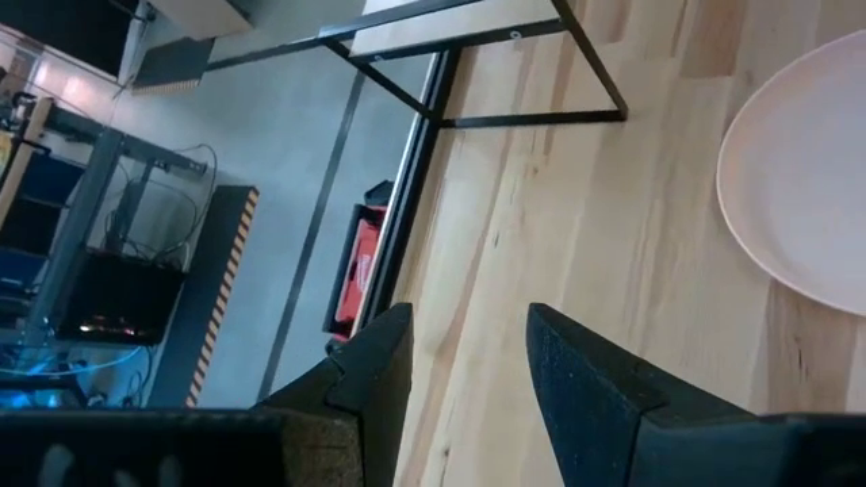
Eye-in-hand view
Input: I'm aiming for the cream plate located at (792, 157): left or right from here? Answer in JSON.
Output: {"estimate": "right"}
Input: Project the fingertip-to-cream plate located at (792, 157) vector onto the approach axis: how long is it, in cm? Answer in JSON.
Output: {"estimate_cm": 20.4}
Input: In the image, to point at the cream plate located at (792, 157), up or down for the end effector? Answer in JSON.
Output: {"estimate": "up"}
